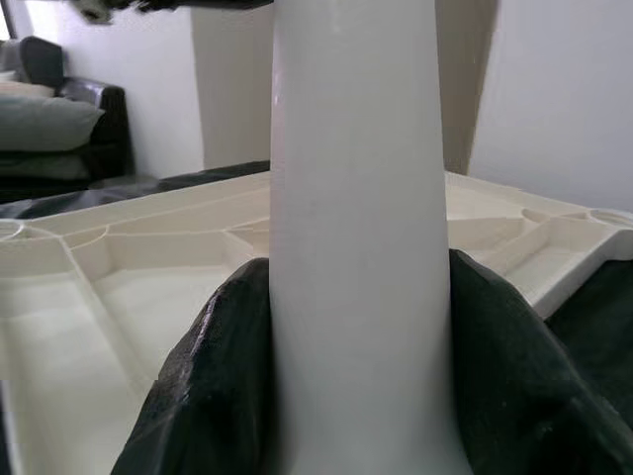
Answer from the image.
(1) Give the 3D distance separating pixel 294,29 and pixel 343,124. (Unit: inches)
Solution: That's roughly 0.9 inches.
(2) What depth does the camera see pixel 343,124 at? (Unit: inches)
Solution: It's roughly 2.8 inches from the lens.
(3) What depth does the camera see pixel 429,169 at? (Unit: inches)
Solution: About 2.9 inches from the camera.
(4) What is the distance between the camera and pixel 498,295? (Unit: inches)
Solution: It's roughly 2.7 inches from the lens.
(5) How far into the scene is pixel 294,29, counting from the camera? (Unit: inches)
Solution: It's 3.0 inches away.
